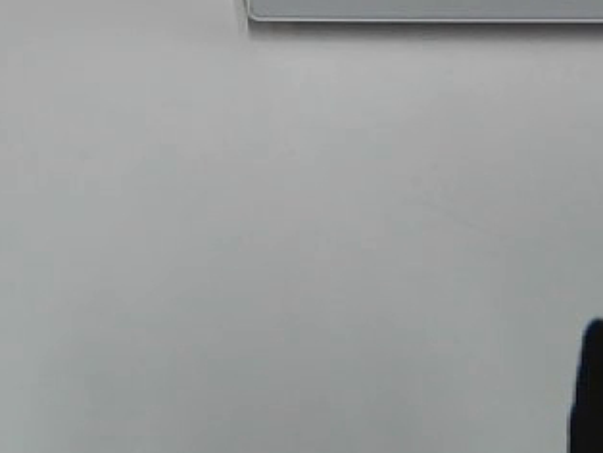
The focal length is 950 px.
3D dist pixel (469, 71) to pixel (181, 369): 8.9 in
3D dist pixel (413, 35) to pixel (577, 2): 3.3 in
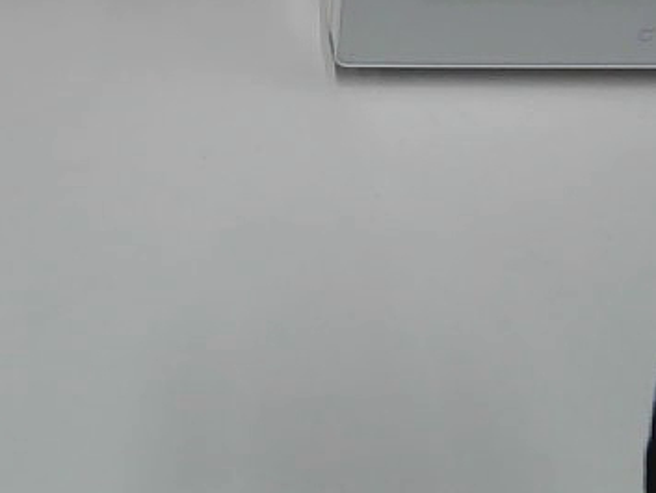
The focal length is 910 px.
3D dist pixel (238, 71) to pixel (21, 36): 5.3 in
3D dist pixel (554, 268) to pixel (298, 17): 9.0 in
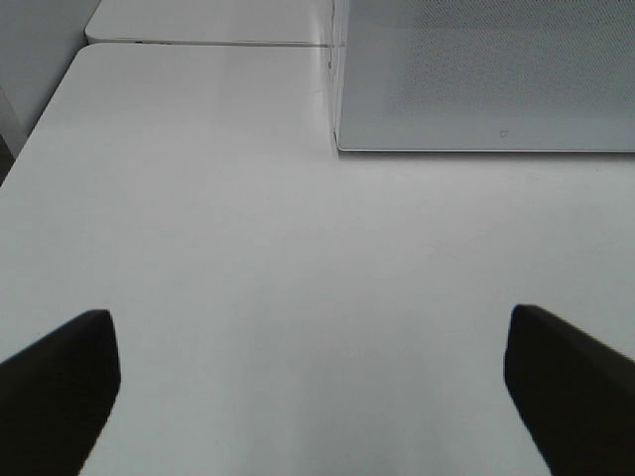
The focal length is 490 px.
3D dist pixel (620, 198) to pixel (72, 137): 22.8 in
3D dist pixel (382, 289) to pixel (189, 386): 6.8 in
